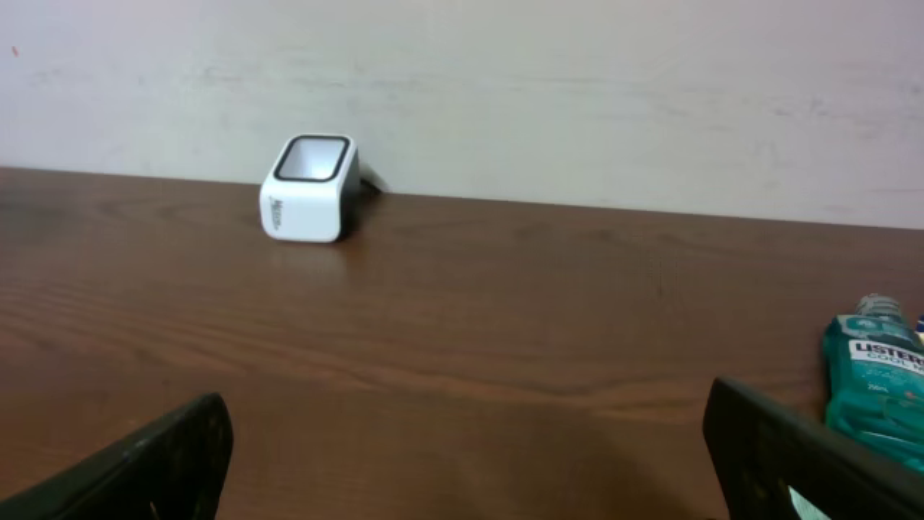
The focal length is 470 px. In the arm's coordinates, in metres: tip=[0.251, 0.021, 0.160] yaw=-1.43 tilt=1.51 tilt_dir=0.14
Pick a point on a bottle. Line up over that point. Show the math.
Bottle: pixel (871, 344)
Spot straight below the gripper: below the picture
Offset right in the picture ~ 0.294 m
Offset up in the picture ~ 0.198 m
Picture right, in the arm's axes = (cos(yaw), sin(yaw)) = (cos(-1.43), sin(-1.43)) = (0.140, -0.990)
Picture up, in the arm's axes = (-sin(yaw), cos(yaw)) = (0.990, 0.140)
Move = offset right * picture right + offset up * picture up = 0.294 * (0.140, -0.990) + 0.198 * (0.990, 0.140) = (0.237, -0.263) m
Target = tip + move = (0.251, 0.021) + (0.237, -0.263) = (0.488, -0.242) m
Length of the move = sqrt(0.237**2 + (-0.263)**2) = 0.354 m
Already lined up (within 0.02 m)? 0.354 >= 0.02, so no
